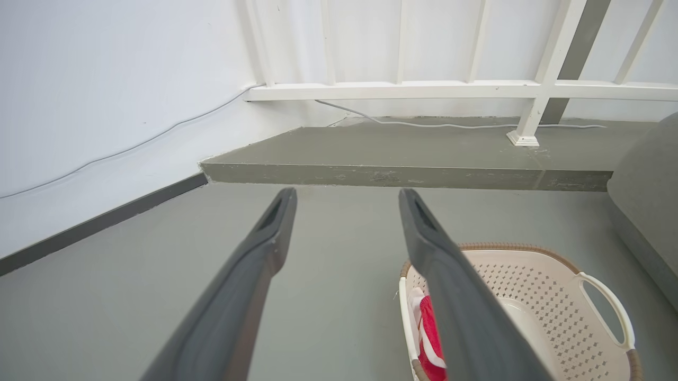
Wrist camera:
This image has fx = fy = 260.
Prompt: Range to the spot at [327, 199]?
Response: 76.9 cm

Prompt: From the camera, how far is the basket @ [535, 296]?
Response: 45.1 cm

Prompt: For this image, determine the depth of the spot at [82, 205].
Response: 68.9 cm

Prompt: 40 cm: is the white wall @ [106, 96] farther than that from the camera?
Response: yes

